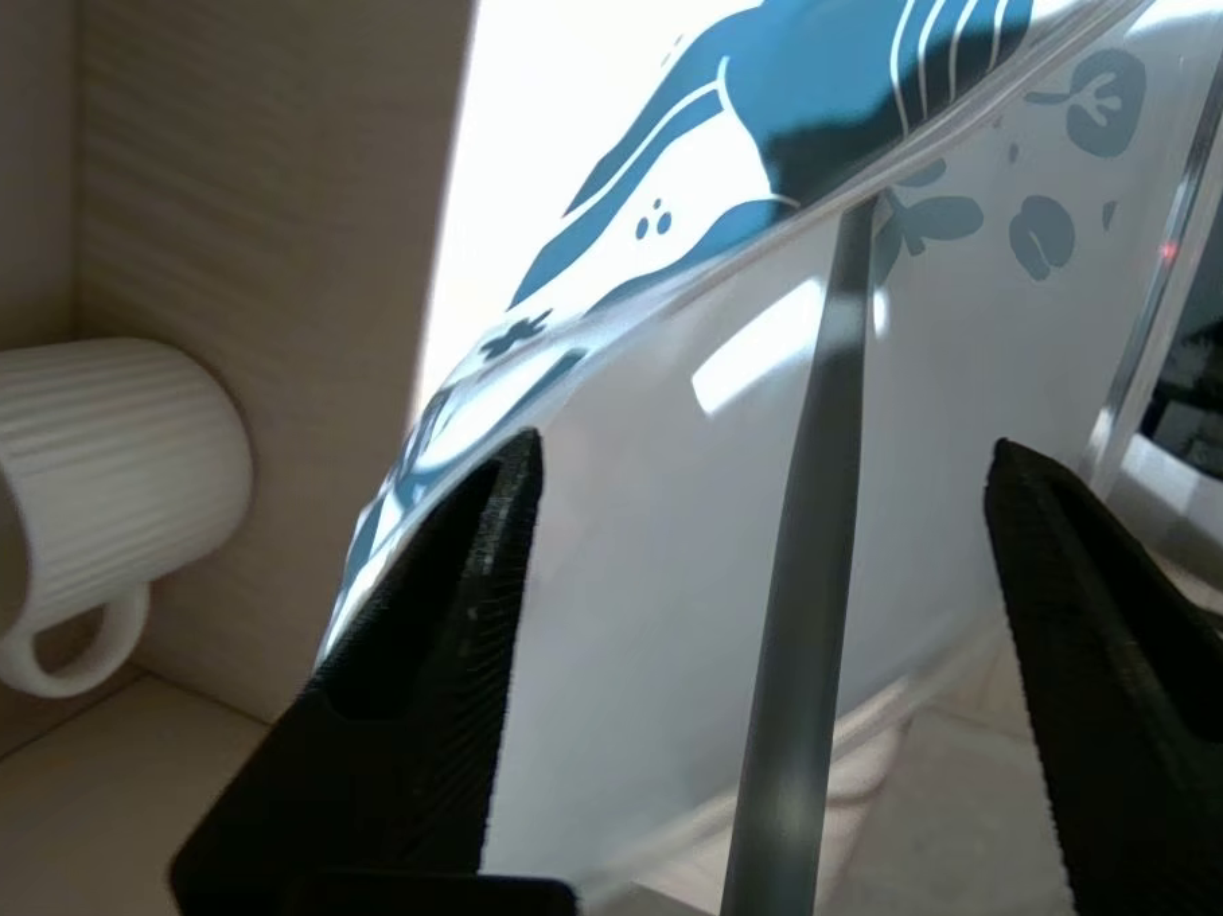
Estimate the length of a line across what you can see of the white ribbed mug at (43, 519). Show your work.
Physical size ≈ 12.1 cm
Opposite edges: (43, 346), (43, 697)
Apparent size = 697 - 346 = 351 px
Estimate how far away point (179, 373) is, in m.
0.314
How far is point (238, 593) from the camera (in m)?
0.359
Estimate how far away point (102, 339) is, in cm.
33.7
